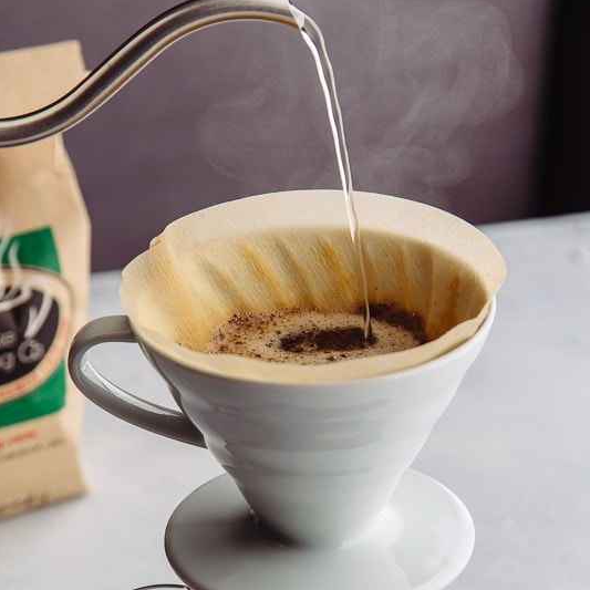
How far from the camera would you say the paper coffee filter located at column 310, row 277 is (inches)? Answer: 23.0in.
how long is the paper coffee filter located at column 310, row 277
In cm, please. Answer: 12.6cm.
